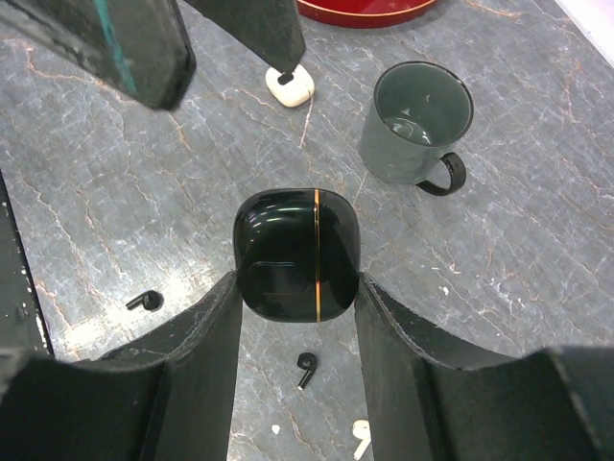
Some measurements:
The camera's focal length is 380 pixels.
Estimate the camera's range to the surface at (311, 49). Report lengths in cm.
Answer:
45
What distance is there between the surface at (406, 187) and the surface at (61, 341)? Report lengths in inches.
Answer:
14
